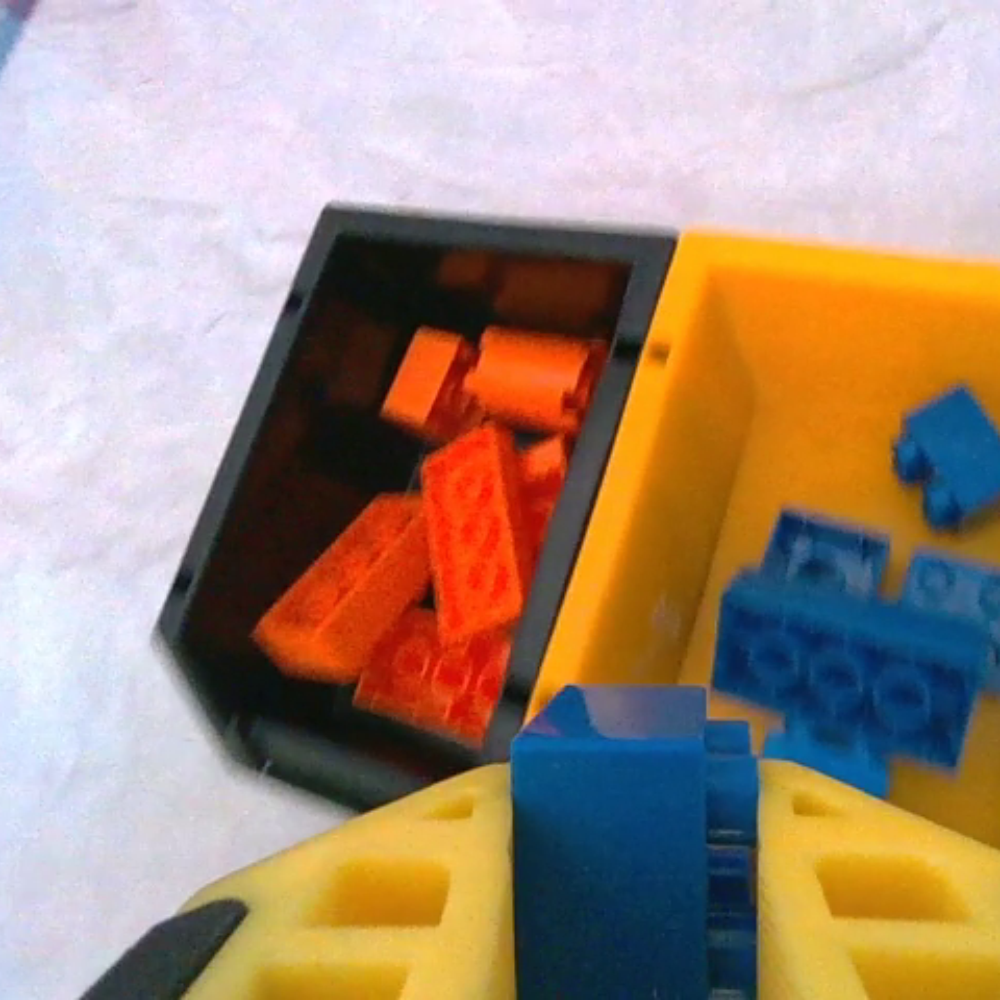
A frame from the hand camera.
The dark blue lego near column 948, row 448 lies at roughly 217 millimetres from the camera.
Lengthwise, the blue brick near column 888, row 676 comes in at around 64 millimetres.
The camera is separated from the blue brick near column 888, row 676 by 197 millimetres.
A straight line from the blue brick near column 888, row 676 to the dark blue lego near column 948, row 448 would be 64 millimetres long.
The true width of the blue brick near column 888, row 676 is 36 millimetres.
